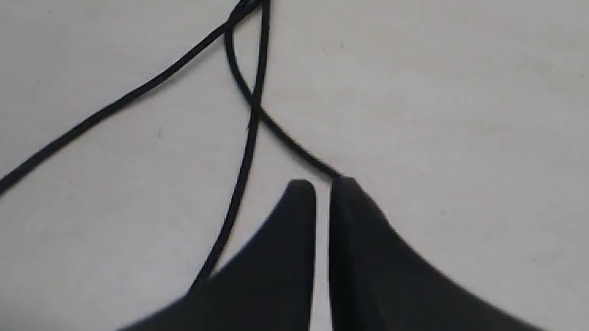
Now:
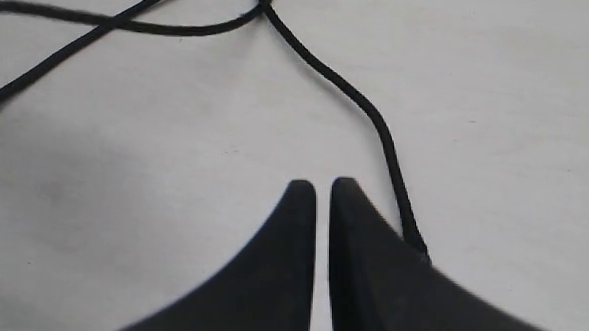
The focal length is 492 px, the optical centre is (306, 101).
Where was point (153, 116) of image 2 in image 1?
[137, 218]
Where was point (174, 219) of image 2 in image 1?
hidden
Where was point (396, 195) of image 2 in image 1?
hidden
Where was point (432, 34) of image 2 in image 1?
[401, 124]
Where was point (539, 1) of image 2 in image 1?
[498, 88]
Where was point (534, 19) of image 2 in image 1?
[494, 107]
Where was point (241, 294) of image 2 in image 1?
on the gripper
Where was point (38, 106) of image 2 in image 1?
[23, 212]
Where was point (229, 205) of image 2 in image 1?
hidden
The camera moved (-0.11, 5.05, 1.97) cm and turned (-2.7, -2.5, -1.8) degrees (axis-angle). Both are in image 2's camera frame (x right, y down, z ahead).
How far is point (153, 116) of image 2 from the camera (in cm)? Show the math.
Match in image 1: (137, 218)
Lens distortion: small
Without the rotation = (137, 218) rotated by (2.7, 2.5, 1.8) degrees = (159, 187)
Disparity in y = 187 − 116 = 71 px
Pixels from centre = 187 − 101 = 86 px
Depth = (focal length × move down − pixels from centre × move ahead) ÷ disparity = (492 × 5.05 − 86 × 1.97) ÷ 71 = (2484.6 − 169.42) ÷ 71 = 2315.18 ÷ 71 = 32.6 cm
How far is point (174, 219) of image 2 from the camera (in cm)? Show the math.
Match in image 1: hidden, so can't triangulate
Depth by eye ≈ 28.8 cm
